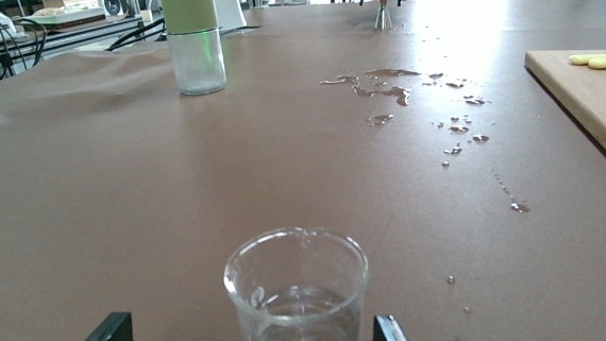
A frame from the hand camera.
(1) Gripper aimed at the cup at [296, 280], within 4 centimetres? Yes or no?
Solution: Yes.
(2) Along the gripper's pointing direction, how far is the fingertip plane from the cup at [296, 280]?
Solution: The cup at [296, 280] is 3.8 centimetres ahead.
